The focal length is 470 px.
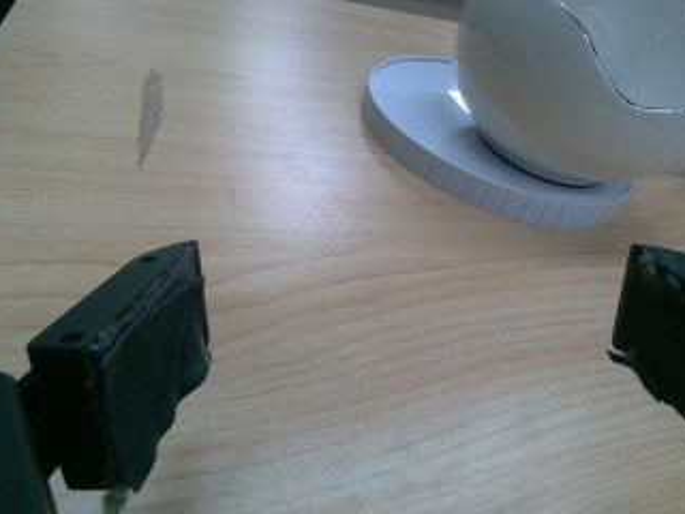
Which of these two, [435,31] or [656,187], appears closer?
[656,187]

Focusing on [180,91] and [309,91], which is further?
[309,91]

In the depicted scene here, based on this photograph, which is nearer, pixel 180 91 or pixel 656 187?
pixel 180 91

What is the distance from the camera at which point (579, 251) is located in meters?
0.217

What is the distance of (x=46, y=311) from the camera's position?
13.5 cm

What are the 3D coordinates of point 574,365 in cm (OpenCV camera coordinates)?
(8.4, 3.9, 16.3)

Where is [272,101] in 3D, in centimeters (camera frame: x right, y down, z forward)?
(-3.8, -8.5, 25.6)

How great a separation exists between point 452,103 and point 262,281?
184mm

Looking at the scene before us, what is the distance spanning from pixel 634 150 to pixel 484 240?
0.244ft

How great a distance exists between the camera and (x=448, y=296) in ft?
0.574

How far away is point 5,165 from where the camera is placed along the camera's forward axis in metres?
0.174

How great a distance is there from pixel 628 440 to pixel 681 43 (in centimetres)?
21.0

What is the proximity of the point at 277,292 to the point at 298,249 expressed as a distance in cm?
2.3

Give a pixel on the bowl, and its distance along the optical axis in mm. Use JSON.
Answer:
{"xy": [598, 88], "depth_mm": 175}

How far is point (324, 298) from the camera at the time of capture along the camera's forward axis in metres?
0.161

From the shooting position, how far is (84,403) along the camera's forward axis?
0.062 metres

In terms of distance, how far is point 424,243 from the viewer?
19.6 centimetres

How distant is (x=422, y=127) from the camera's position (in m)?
0.246
